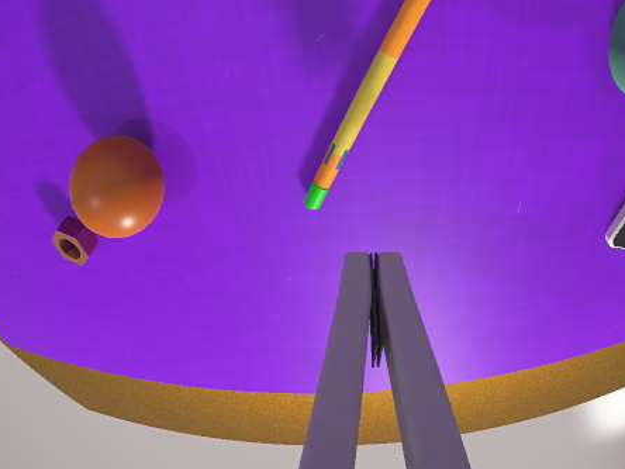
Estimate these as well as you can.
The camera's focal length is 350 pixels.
lateral gap from the jaws to the ball (cm) = left 9.2
left or right from the gripper to the nut = left
forward gap from the gripper tips along the gripper's axis to the pen (cm) = 2.8
the nut forward distance from tips along the gripper's axis (cm) = 2.1
the pen offset left or right of the gripper (cm) = right 0.3
